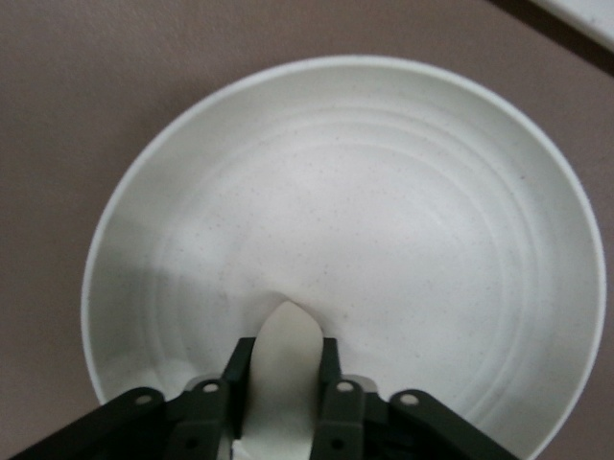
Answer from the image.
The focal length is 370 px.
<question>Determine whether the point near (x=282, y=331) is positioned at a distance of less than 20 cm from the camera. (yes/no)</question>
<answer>yes</answer>
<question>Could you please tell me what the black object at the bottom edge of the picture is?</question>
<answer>A robot gripper</answer>
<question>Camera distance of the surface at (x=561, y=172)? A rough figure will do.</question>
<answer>about 13 cm</answer>
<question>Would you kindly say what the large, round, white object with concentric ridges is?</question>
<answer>A plate or shallow bowl</answer>
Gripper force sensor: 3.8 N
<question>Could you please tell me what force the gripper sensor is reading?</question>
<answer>3.8 N</answer>
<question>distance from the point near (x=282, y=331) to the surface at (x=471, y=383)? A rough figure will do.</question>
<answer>about 9 cm</answer>
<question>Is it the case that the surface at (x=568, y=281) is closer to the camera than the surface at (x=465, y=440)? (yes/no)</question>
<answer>no</answer>
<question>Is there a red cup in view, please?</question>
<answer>No, there isn't.</answer>
